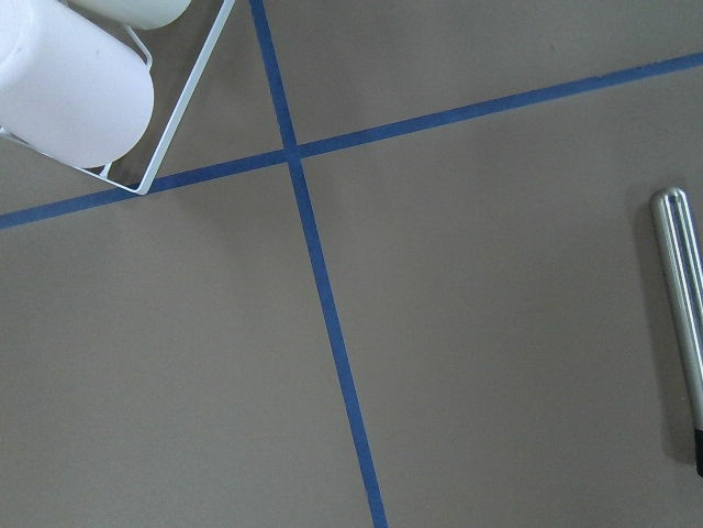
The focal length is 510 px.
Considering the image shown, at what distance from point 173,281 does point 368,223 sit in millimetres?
147

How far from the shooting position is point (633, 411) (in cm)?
37.5

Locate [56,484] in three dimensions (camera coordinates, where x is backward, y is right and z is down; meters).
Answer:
(-0.366, -0.213, 0.156)

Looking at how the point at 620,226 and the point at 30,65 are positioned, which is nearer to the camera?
the point at 30,65

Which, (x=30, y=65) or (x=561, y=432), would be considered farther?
(x=561, y=432)

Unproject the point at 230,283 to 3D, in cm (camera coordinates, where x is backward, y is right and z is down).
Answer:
(-36.9, -8.8, 1.2)

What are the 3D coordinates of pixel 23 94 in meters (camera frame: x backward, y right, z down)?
(-0.218, -0.141, -0.074)

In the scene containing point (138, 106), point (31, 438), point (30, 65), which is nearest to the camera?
point (30, 65)

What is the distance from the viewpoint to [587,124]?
1.231 ft

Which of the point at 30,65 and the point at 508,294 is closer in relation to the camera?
the point at 30,65

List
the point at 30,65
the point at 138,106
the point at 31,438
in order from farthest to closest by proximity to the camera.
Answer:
the point at 31,438, the point at 138,106, the point at 30,65

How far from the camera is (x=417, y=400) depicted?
37.2cm

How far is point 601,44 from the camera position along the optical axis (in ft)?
1.23

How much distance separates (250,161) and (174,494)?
0.25 meters

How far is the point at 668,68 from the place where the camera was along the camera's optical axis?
0.38 m

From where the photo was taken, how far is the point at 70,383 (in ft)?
1.20

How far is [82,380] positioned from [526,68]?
15.48 inches

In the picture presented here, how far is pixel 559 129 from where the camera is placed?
0.38 m

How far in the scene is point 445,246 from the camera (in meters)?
0.37

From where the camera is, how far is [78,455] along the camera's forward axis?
36.6 cm

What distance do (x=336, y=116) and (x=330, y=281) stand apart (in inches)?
4.72

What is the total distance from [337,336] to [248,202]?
4.56 inches

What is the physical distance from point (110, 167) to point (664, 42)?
416mm
